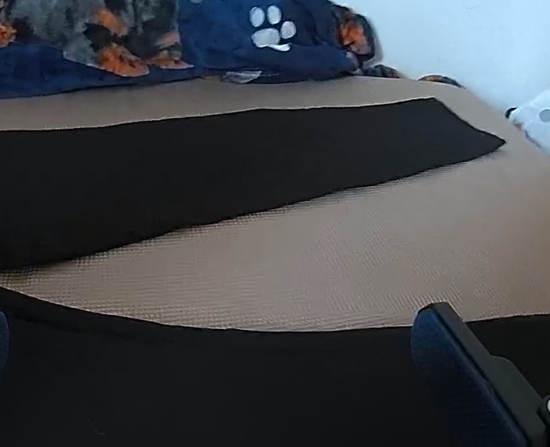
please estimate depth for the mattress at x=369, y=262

33.3cm

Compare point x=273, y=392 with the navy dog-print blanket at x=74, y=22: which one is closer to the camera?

point x=273, y=392

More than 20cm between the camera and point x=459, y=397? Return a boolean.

false

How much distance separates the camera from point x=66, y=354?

22.4cm

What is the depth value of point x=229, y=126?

45.8cm

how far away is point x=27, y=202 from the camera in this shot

32.3cm

